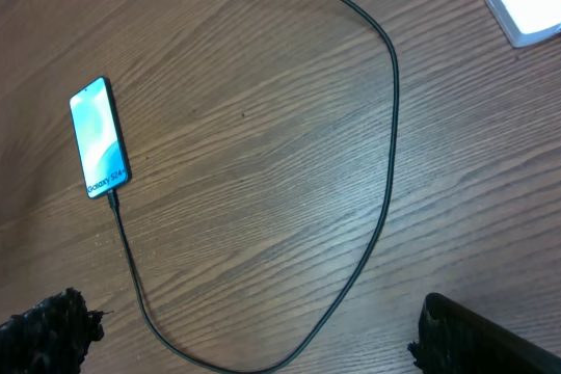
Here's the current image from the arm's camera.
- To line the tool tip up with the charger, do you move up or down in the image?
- up
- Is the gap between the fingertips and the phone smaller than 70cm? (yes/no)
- yes
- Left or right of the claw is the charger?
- right
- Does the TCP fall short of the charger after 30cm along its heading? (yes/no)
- no
